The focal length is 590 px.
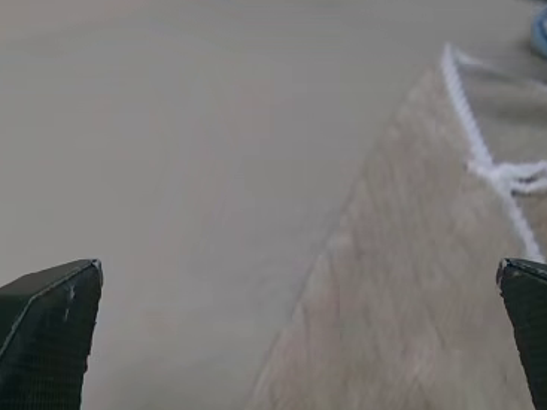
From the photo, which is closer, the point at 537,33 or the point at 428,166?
the point at 428,166

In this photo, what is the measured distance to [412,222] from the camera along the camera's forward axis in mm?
277

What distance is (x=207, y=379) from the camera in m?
0.198

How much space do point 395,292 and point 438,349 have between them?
3.3 centimetres

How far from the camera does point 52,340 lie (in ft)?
0.251

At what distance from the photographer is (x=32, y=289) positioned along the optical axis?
77 millimetres

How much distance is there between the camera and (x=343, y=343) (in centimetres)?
21.2

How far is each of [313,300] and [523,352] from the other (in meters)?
0.137

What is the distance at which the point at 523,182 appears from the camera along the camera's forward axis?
30.9 centimetres

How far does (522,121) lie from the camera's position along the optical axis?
1.237ft

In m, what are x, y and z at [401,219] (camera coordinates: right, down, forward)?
(0.060, 0.007, 0.280)

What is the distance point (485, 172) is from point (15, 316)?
28.6 cm

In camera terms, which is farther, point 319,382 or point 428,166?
point 428,166

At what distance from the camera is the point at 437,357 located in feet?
0.676

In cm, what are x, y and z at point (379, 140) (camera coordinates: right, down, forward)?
(6.2, -3.7, 35.2)

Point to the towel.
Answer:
(468,367)

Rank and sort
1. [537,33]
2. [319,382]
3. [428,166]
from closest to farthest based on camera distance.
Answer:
[319,382] < [428,166] < [537,33]

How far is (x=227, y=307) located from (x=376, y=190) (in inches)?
4.44
